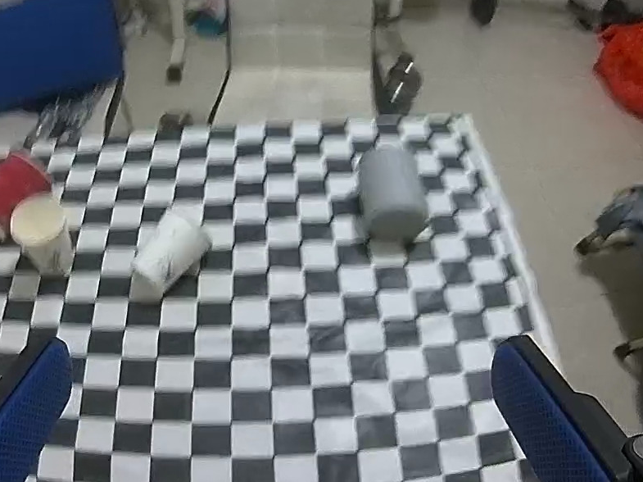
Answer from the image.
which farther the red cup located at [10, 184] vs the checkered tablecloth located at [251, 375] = red cup
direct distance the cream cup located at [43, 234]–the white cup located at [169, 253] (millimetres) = 164
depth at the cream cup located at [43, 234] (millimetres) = 574
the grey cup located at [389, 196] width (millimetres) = 84
